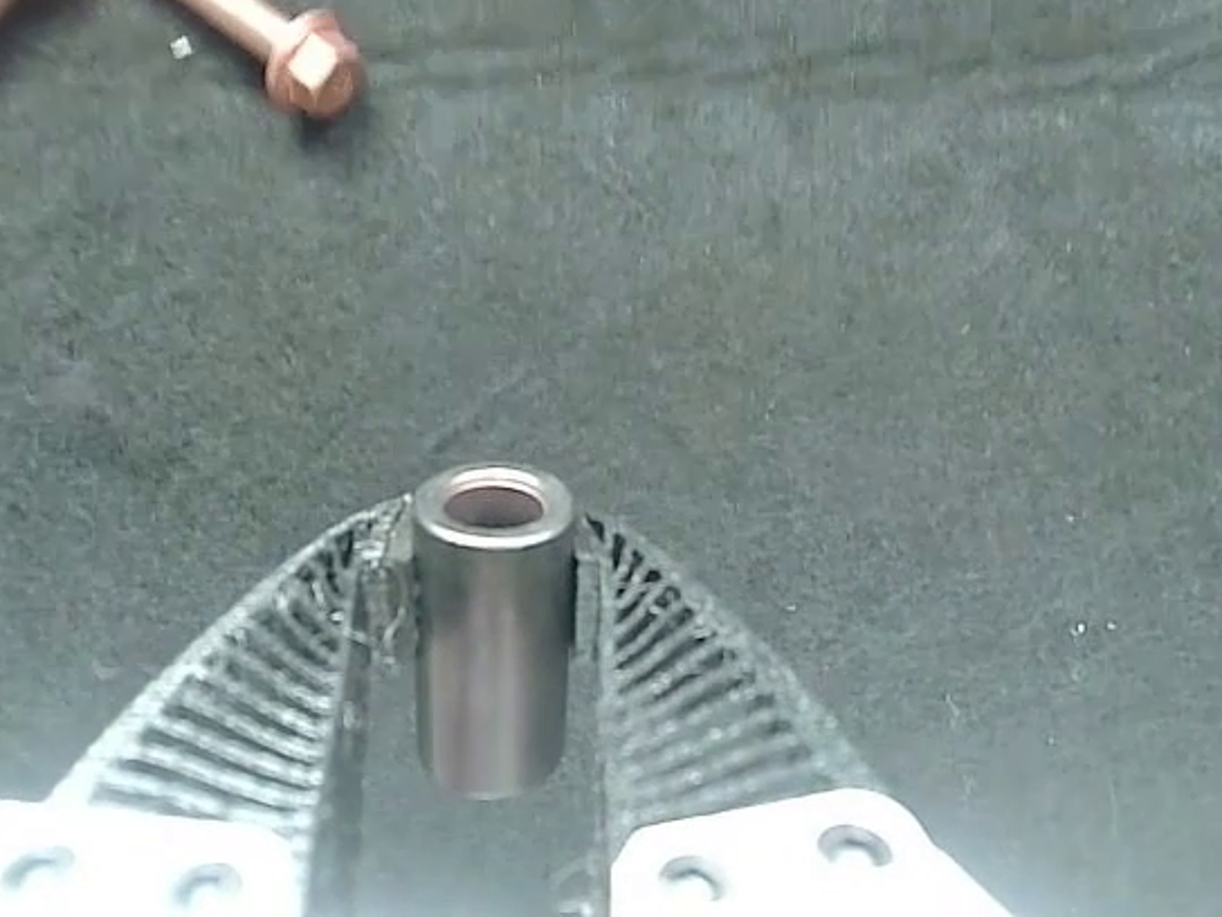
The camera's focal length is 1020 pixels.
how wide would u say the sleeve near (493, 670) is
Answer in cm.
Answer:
1.9cm
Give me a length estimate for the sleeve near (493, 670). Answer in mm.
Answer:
41mm
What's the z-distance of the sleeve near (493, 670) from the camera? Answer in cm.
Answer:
12.0cm
